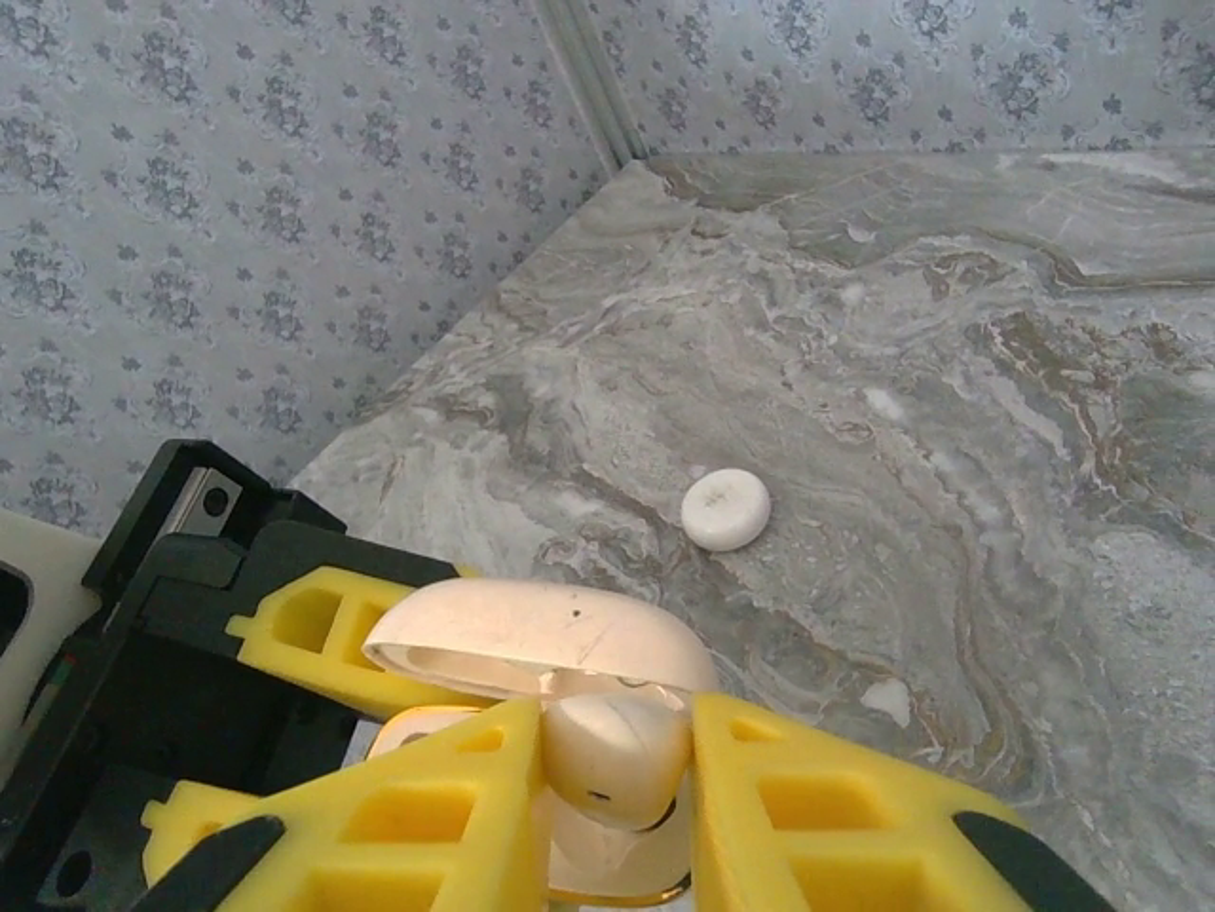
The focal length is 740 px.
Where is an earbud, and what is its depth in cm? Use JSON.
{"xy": [617, 749], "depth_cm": 8.3}
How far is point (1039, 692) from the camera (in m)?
0.290
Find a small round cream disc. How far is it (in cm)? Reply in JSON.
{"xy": [728, 504], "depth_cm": 39.7}
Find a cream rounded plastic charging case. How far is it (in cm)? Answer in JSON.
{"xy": [486, 637], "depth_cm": 10.3}
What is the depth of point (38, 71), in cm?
51.2
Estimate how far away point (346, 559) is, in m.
0.131
